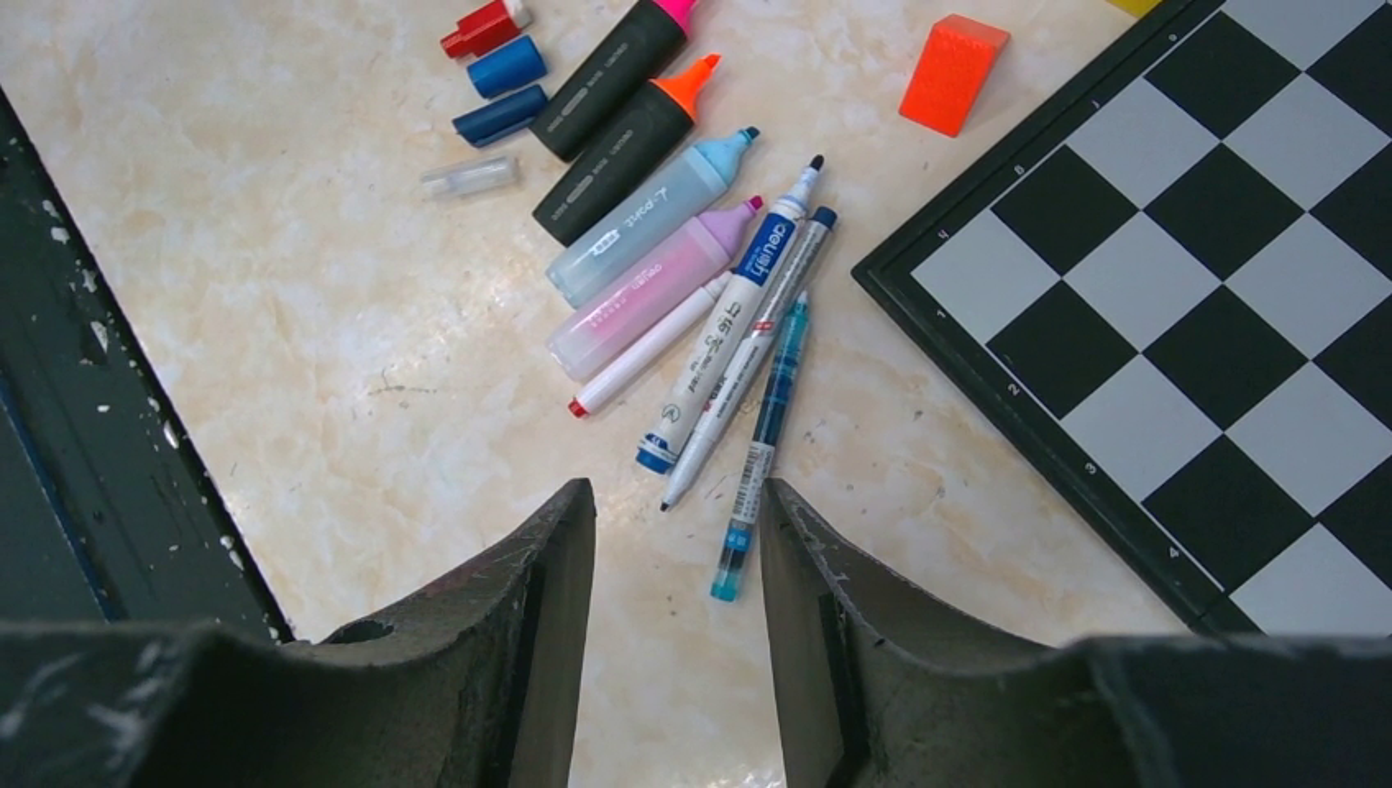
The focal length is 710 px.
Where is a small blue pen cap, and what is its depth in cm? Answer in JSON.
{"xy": [509, 69], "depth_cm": 30.5}
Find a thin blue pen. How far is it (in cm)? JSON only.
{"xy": [795, 329], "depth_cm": 27.0}
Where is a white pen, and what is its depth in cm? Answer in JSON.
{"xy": [741, 370], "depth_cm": 26.9}
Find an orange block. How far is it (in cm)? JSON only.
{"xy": [964, 45], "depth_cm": 26.0}
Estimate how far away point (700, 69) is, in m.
0.29
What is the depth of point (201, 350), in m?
0.32
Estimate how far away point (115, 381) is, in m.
0.33
